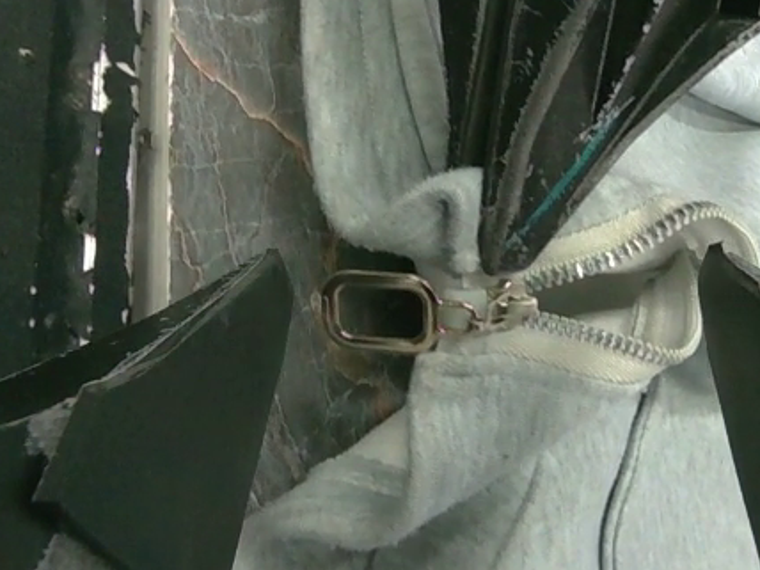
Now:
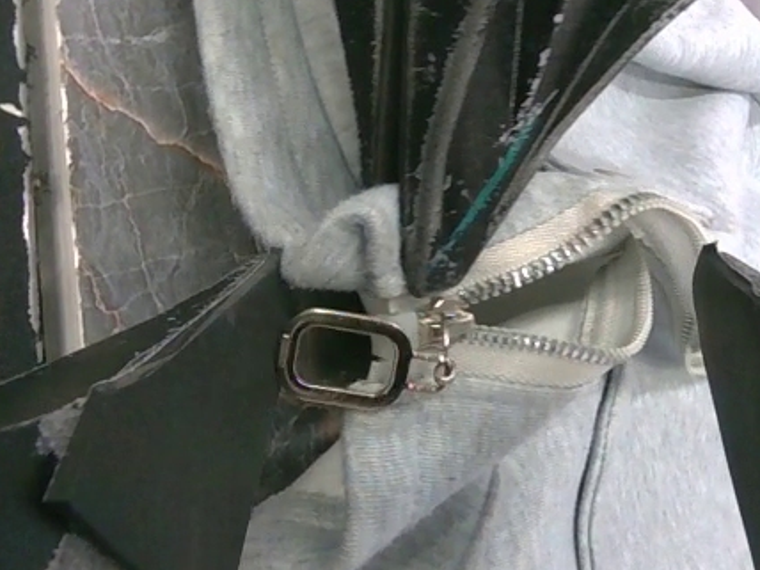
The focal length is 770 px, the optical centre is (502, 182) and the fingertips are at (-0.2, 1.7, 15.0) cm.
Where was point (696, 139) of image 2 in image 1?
[744, 172]
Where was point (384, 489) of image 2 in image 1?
[444, 453]
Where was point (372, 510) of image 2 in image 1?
[433, 471]
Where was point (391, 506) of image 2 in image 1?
[450, 471]
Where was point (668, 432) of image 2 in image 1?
[694, 458]
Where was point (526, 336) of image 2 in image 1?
[584, 327]
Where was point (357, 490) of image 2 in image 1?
[420, 450]
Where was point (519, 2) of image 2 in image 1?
[610, 10]
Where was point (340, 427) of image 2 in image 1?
[400, 398]
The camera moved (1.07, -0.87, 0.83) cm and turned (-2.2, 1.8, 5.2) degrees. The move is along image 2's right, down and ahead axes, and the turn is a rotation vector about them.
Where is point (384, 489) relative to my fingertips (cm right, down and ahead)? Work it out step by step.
In image 1: (444, 453)
Lens distortion: small
Corrected for the turn = (444, 453) rotated by (2.2, -1.8, -5.2) degrees = (444, 426)
Disparity in y = 426 - 489 = -63 px
Pixels from centre = 426 - 182 = 244 px
Depth = (focal length × move down - pixels from centre × move ahead) / disparity = (770 × (-0.87) - 244 × 0.83) / (-63) = (-669.9 - 202.52) / (-63) = -872.42 / (-63) = 13.8 cm
Right of the camera = (x - centre x) × depth / focal length = (384 - 502) × 13.8 / 770 = -2.1 cm
Down from the camera = (y - centre y) × depth / focal length = (489 - 182) × 13.8 / 770 = 5.5 cm
Offset = (right, down, depth) - fingertips = (-2.1, 5.5, 13.8) - (-0.2, 1.7, 15.0) = (-1.9, 3.8, -1.2) cm
Would the fingertips close on that exact spot? maybe
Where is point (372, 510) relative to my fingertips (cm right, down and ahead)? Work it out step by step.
In image 1: (433, 471)
Lens distortion: small
Corrected for the turn = (433, 471) rotated by (2.2, -1.8, -5.2) degrees = (435, 445)
Disparity in y = 445 - 510 = -65 px
Pixels from centre = 445 - 182 = 263 px
Depth = (focal length × move down - pixels from centre × move ahead) / disparity = (770 × (-0.87) - 263 × 0.83) / (-65) = (-669.9 - 218.29) / (-65) = -888.19 / (-65) = 13.7 cm
Right of the camera = (x - centre x) × depth / focal length = (372 - 502) × 13.7 / 770 = -2.3 cm
Down from the camera = (y - centre y) × depth / focal length = (510 - 182) × 13.7 / 770 = 5.8 cm
Offset = (right, down, depth) - fingertips = (-2.3, 5.8, 13.7) - (-0.2, 1.7, 15.0) = (-2.1, 4.1, -1.3) cm
Would the fingertips close on that exact spot? maybe
